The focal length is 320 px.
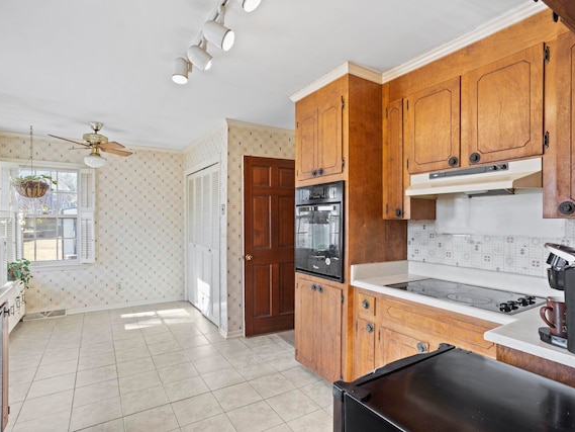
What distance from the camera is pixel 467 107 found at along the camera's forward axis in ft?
6.89

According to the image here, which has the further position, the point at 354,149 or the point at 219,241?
the point at 219,241

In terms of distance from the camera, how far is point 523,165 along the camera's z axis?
5.98ft

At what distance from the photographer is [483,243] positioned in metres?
2.31

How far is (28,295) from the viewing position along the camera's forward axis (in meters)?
4.48

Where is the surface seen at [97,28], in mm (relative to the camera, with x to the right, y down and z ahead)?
(-1175, -1156, 1995)

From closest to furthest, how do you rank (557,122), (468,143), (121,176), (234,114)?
(557,122) → (468,143) → (234,114) → (121,176)

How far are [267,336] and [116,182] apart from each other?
3309 millimetres

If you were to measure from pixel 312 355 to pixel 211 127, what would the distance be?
298 centimetres

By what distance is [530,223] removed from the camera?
2064 mm

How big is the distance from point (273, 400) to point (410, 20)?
2.77 metres

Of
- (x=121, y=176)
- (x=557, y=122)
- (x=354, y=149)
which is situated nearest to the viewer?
(x=557, y=122)

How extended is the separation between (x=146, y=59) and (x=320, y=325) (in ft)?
8.14

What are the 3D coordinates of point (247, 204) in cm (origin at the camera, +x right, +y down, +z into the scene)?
(-48, -13, 385)

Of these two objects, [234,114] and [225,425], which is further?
[234,114]

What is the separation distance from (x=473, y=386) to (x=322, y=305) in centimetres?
184

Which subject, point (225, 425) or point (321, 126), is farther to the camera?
point (321, 126)

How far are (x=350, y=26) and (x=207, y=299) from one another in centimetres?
377

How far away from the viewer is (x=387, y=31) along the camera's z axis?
2.04 m

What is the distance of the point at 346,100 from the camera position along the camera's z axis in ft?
8.14

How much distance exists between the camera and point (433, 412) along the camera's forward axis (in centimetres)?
78

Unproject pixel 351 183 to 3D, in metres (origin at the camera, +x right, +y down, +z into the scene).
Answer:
(0.48, -0.25, 2.47)

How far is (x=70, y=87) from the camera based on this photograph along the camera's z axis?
2874mm
